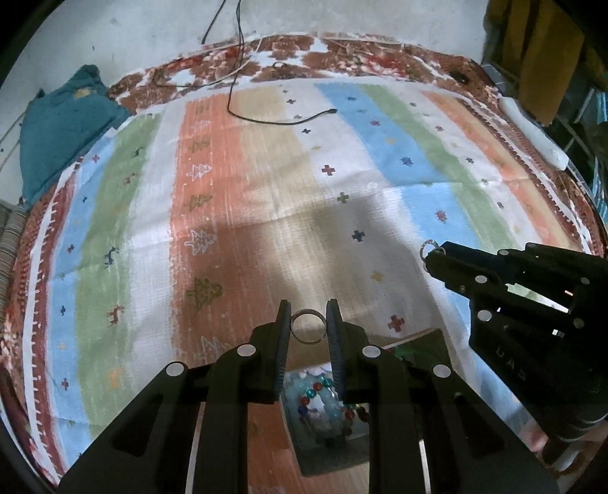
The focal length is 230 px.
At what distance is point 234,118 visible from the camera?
0.38 meters

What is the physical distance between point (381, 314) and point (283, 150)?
0.28 metres

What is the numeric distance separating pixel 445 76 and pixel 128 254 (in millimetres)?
1107

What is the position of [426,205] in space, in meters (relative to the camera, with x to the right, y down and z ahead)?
(0.171, -0.065, 0.302)

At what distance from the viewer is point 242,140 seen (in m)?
0.35

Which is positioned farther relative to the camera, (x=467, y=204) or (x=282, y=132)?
(x=282, y=132)

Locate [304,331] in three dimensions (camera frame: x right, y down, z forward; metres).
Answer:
(-0.003, 0.080, 0.224)

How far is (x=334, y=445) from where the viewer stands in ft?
0.53

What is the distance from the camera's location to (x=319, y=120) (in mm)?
392

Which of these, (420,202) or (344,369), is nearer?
(344,369)

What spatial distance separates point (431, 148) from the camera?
1.246 ft

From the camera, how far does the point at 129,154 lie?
339 mm

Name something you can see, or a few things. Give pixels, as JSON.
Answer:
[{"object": "black cable", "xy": [282, 123]}, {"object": "silver ring", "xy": [308, 328]}]

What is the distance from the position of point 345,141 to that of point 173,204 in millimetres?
288

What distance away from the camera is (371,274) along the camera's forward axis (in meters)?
0.26

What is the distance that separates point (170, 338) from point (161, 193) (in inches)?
8.34

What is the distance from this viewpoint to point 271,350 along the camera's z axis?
0.274ft
